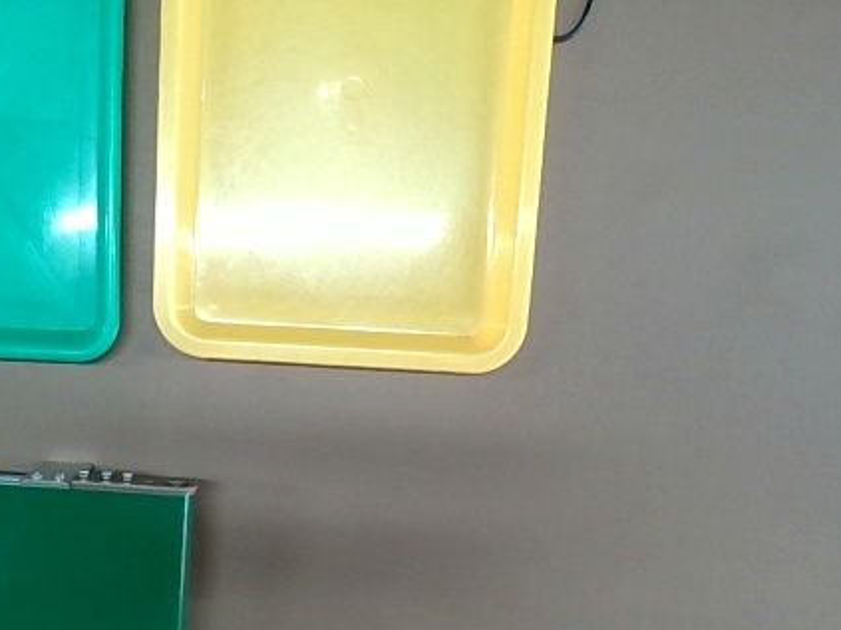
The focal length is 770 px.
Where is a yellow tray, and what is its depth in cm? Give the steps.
Position in the image: (356, 80)
Endpoints: (160, 143), (541, 155)
Span in pixels = √((541 - 160)² + (155 - 143)²) = 381 px
Actual span ≈ 26.3 cm
Depth = focal length × actual span / span in pixels = 770 × 26.3 / 381 = 53.2 cm
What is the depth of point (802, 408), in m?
0.59
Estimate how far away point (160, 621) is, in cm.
52.7
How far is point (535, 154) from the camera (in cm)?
53.2
